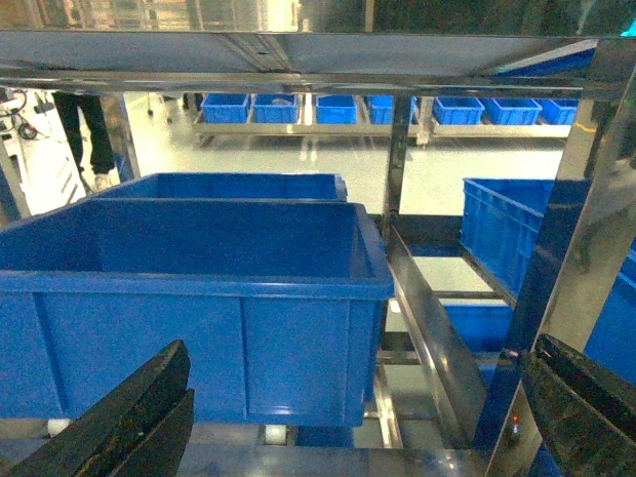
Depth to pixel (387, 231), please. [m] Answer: approx. 1.037 meters
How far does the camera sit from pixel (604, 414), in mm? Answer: approx. 75 millimeters
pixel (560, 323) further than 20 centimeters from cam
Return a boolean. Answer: true
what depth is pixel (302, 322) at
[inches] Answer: approx. 14.7 inches
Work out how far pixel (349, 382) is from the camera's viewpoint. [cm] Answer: approx. 39.9 centimeters
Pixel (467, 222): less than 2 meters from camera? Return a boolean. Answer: true
